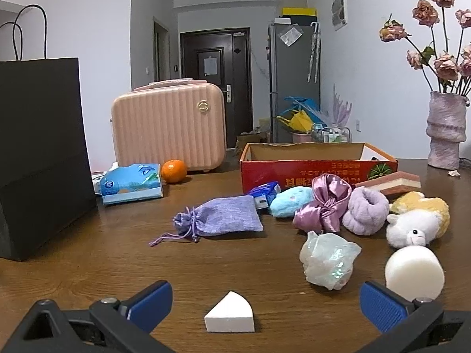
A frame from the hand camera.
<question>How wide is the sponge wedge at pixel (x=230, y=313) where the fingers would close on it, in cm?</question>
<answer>approximately 4.0 centimetres</answer>
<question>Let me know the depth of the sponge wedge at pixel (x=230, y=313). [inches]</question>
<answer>approximately 9.8 inches</answer>
